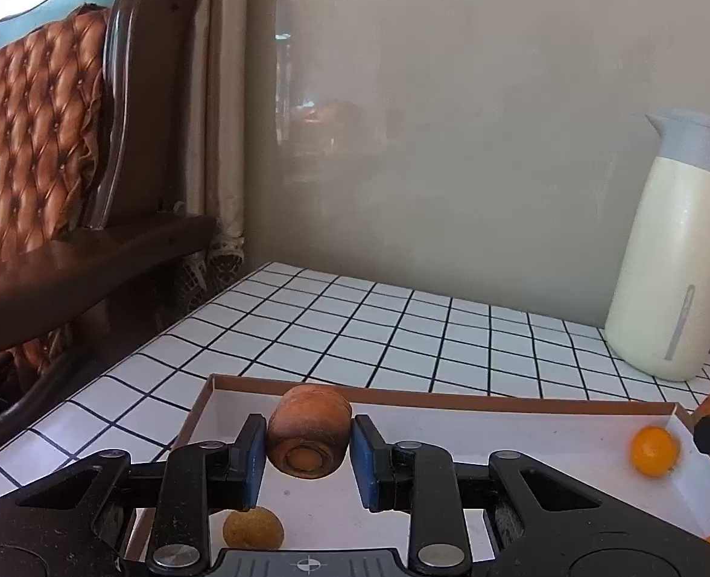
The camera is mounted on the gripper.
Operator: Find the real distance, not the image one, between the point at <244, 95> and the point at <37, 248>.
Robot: 34.1 centimeters
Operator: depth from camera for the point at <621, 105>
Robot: 44.7 centimeters
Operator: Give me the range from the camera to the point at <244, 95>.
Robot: 56.9 centimeters
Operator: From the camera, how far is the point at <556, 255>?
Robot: 52.6 centimeters
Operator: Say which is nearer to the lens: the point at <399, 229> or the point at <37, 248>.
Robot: the point at <37, 248>
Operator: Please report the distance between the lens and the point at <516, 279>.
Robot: 55.0 centimeters
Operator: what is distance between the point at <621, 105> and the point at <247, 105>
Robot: 48.7 centimeters
